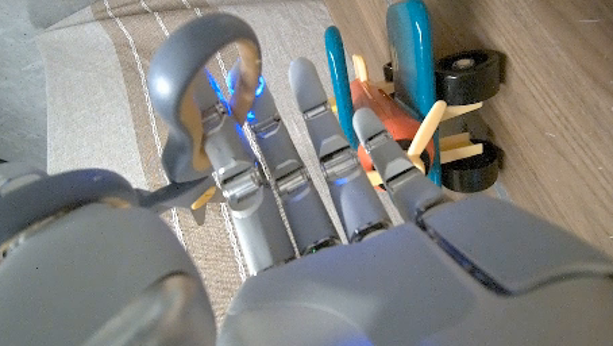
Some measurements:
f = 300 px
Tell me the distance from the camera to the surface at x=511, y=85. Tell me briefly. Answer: Estimated at 29.4cm.
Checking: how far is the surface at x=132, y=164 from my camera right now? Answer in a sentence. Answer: It's 71.1cm away.
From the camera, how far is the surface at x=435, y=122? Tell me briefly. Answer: Maybe 26.3cm.
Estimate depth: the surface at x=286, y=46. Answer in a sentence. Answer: It's about 77.1cm away.
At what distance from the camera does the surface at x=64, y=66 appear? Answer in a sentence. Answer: I'd estimate 84.4cm.
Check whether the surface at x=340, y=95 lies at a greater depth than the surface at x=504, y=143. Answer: No
